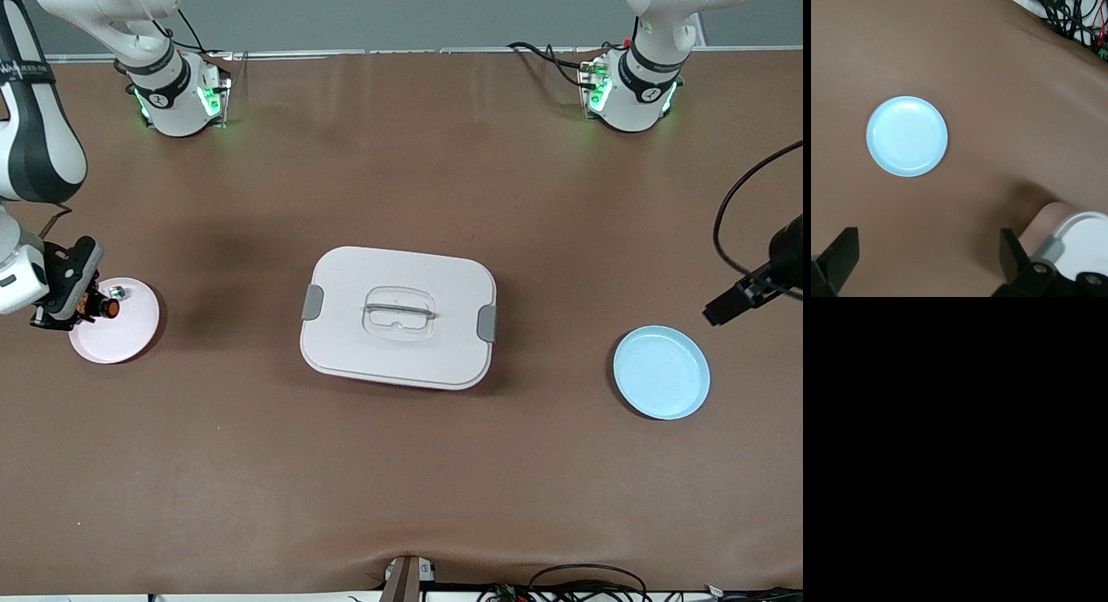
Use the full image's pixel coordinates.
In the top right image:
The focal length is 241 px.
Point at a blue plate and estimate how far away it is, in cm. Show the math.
Location: (907, 137)
Edges: (865, 136), (948, 136)
Span in the image = 948 - 865 = 83 px
Physical span ≈ 19.0 cm
Depth = focal length × physical span / span in the image = 241 × 19.0 / 83 = 55.2 cm
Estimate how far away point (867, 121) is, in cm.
56.4
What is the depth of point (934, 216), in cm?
59.7
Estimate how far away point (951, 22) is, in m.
0.538
